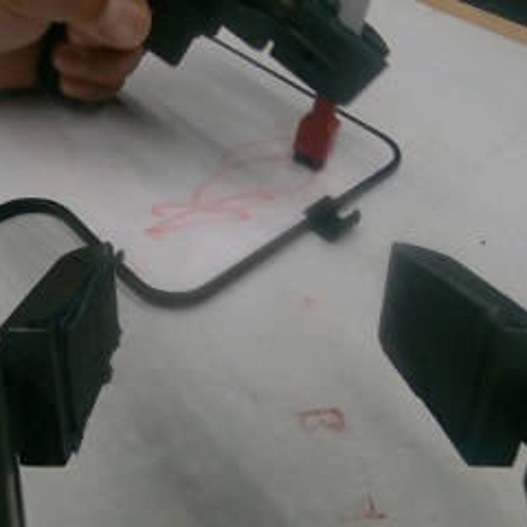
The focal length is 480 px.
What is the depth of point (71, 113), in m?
0.240
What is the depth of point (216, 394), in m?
0.152
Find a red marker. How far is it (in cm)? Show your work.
Pixel: (315, 135)
Edge pixels: (299, 124), (335, 141)
Span in the image = sqrt((335 - 299)**2 + (141 - 124)**2) = 40 px
Physical span ~ 1.8 cm
Distance from the camera = focal length * physical span / span in the image = 480 * 1.8 / 40 = 21.6 cm
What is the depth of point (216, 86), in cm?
26.9
